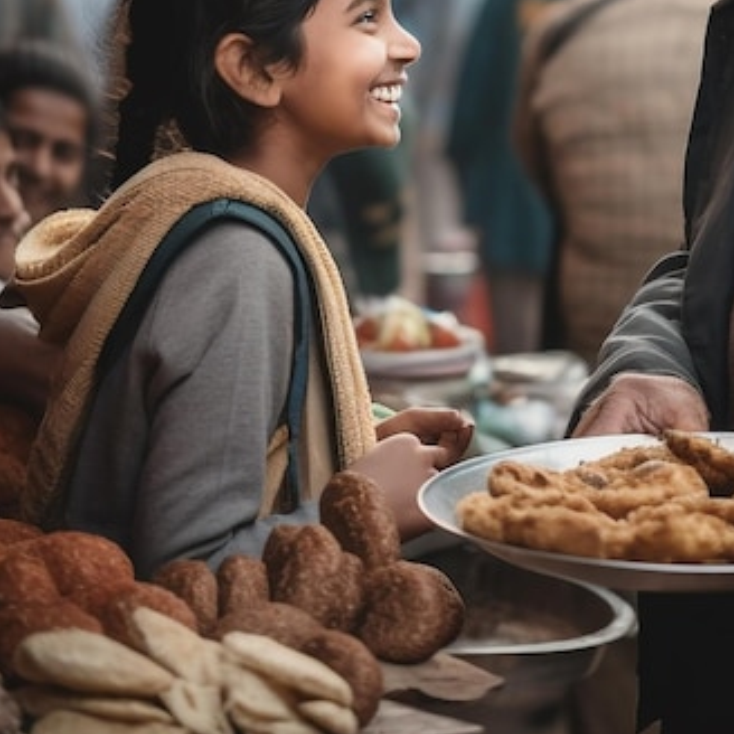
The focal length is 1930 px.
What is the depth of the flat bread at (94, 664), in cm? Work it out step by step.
Edge pixels: (17, 647), (172, 681)
Physical size ~ 16.9 cm
Size in the image = sqrt((172 - 17)**2 + (681 - 647)**2) = 159 px
Depth = focal length * physical size / size in the image = 1930 * 16.9 / 159 = 205.1 cm
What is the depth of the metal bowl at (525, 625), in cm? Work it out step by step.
Edge pixels: (416, 559), (633, 629)
Physical size ~ 30.5 cm
Size in the image = sqrt((633 - 416)**2 + (629 - 559)**2) = 228 px
Depth = focal length * physical size / size in the image = 1930 * 30.5 / 228 = 258.2 cm
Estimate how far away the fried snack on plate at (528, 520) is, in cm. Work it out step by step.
Edge pixels: (458, 509), (616, 526)
Physical size ~ 18.7 cm
Size in the image = sqrt((616 - 458)**2 + (526 - 509)**2) = 159 px
Depth = focal length * physical size / size in the image = 1930 * 18.7 / 159 = 227.0 cm
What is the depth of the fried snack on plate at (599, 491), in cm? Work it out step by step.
Edge pixels: (486, 487), (707, 487)
Physical size ~ 28.3 cm
Size in the image = 707 - 486 = 221 px
Depth = focal length * physical size / size in the image = 1930 * 28.3 / 221 = 247.1 cm
